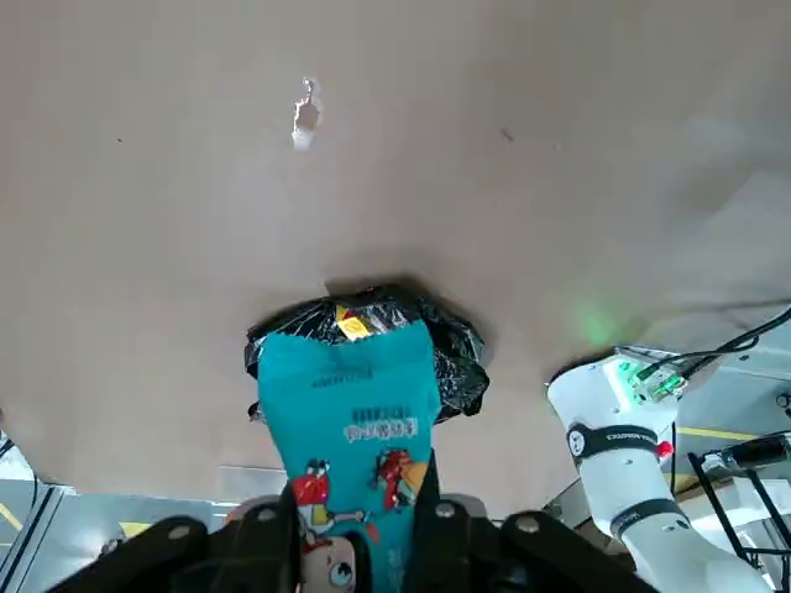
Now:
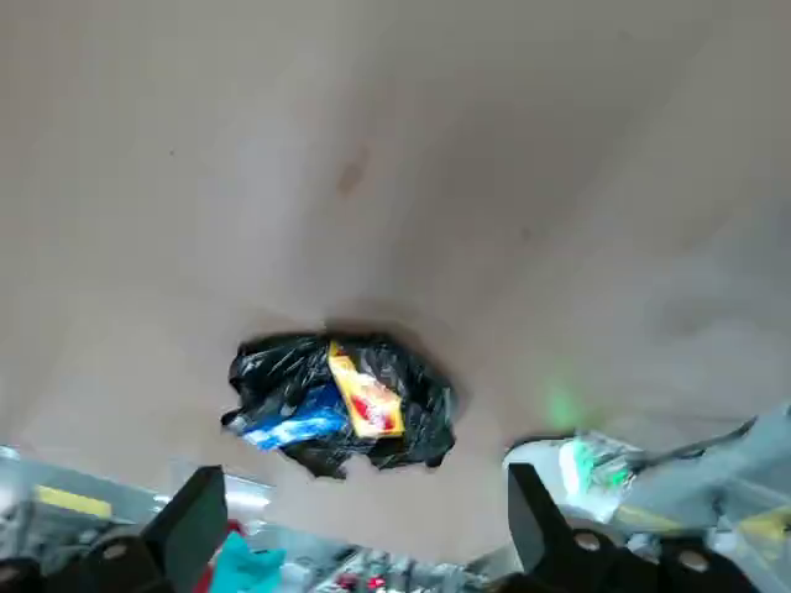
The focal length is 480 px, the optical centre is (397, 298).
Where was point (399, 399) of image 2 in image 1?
hidden
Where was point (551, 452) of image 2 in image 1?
[594, 375]
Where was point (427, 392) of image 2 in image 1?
[447, 337]
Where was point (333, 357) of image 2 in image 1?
[341, 321]
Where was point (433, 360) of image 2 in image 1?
[446, 302]
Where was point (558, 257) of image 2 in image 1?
[549, 157]
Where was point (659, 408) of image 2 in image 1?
[698, 303]
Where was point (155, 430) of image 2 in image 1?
[193, 438]
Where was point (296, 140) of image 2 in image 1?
[240, 92]
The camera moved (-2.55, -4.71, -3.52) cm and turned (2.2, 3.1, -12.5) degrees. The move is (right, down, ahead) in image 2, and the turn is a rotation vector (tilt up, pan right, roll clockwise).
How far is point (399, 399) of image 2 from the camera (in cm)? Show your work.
Match in image 1: hidden, so can't triangulate
Depth by eye ≈ 69.5 cm
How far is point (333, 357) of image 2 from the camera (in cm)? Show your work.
Match in image 1: (341, 321)
Lens distortion: small
Corrected for the turn = (341, 321) rotated by (-2.2, -3.1, 12.5) degrees = (309, 324)
Disparity in y = 324 - 357 = -33 px
Pixels from centre = 324 - 298 = 26 px
Depth = (focal length * move down - pixels from centre * move ahead) / disparity = (480 * (-4.71) - 26 * (-3.52)) / (-33) = (-2260.8 - (-91.52)) / (-33) = -2169.28 / (-33) = 65.7 cm
